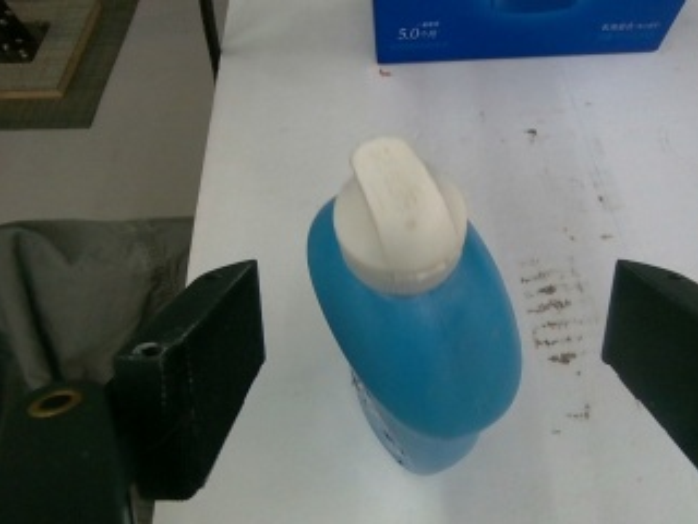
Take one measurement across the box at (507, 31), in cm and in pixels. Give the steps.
True size ≈ 24.1 cm
Opposite edges: (376, 31), (666, 31)
Apparent size = 666 - 376 = 290 px
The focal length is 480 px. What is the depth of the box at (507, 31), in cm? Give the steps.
Depth = focal length · true size / apparent size = 480 · 24.1 / 290 = 39.9 cm
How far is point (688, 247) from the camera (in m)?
0.318
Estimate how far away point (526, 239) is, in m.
0.325
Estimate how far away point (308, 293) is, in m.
0.311
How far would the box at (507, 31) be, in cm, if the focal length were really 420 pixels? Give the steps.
Depth = focal length · true size / apparent size = 420 · 24.1 / 290 = 34.9 cm
